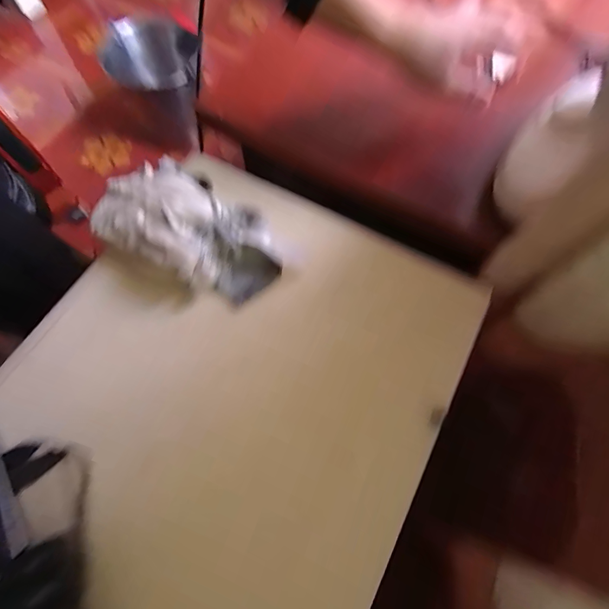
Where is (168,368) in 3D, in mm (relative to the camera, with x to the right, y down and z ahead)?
(-135, 63, 355)

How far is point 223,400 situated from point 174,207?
0.733 ft

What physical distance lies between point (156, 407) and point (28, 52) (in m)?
2.016

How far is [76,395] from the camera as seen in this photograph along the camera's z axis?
317 mm

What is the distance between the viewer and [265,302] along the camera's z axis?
15.40 inches

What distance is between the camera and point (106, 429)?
12.42 inches

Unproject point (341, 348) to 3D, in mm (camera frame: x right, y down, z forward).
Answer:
(45, 53, 431)

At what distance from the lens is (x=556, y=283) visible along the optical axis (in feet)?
1.122

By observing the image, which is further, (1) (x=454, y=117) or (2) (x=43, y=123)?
(2) (x=43, y=123)

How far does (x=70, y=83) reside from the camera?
170.0cm

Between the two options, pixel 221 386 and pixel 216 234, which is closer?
pixel 216 234

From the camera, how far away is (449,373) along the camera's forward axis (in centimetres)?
40.0

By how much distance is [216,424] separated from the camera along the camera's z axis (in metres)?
0.423

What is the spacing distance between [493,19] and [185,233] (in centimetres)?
36.1

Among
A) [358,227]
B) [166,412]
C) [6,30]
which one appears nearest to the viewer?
[166,412]

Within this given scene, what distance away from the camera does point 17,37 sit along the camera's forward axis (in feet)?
5.093

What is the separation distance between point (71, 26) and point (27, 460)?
6.972ft

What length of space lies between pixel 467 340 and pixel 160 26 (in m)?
1.343

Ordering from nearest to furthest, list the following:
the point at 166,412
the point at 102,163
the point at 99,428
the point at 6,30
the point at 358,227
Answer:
1. the point at 99,428
2. the point at 166,412
3. the point at 358,227
4. the point at 102,163
5. the point at 6,30

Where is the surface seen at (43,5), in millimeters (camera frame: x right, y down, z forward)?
(-1143, -1307, 1560)

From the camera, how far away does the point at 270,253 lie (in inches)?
14.27

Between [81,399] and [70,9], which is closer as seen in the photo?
[81,399]

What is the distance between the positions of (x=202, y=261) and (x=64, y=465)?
0.208 meters
